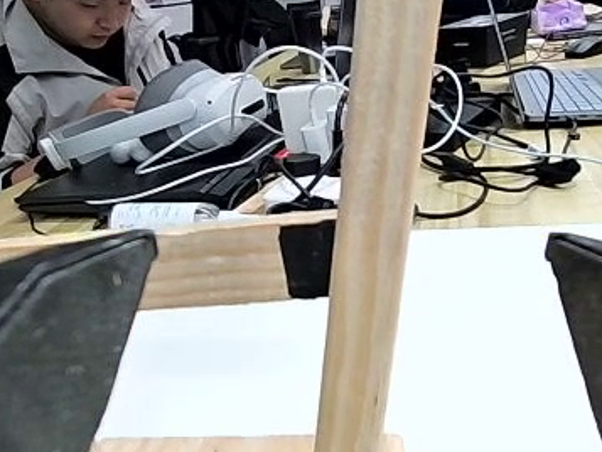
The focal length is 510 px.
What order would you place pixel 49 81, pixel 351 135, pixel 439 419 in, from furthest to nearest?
pixel 49 81, pixel 439 419, pixel 351 135

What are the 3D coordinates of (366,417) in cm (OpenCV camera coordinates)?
(1.8, 5.2, 14.0)

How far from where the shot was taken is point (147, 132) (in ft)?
2.096

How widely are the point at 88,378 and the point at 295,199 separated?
1.334 feet

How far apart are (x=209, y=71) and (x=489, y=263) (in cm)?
46.5

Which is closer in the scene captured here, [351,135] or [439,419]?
[351,135]

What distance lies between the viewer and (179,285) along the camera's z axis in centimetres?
15.5

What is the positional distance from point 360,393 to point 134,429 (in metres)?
0.189

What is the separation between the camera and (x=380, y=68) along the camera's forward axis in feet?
0.373

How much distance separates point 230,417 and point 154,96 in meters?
0.468

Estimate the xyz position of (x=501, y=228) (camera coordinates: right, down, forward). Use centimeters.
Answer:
(16.7, 0.2, 41.2)

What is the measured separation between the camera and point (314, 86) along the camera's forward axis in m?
0.574

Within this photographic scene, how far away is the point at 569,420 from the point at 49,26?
1.074 metres

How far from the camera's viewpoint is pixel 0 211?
2.219ft

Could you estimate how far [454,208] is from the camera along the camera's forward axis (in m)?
0.484

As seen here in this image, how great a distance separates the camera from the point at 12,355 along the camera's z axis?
0.064 metres

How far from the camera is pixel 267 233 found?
144 mm

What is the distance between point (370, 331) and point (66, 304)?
79mm

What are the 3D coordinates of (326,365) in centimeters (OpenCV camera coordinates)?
(0.7, 3.8, 14.0)

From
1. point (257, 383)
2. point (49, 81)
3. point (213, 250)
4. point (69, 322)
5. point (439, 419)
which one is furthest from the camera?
point (49, 81)

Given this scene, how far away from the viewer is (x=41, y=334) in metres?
0.069

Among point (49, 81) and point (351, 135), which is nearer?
point (351, 135)

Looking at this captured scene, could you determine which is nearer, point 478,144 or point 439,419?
point 439,419
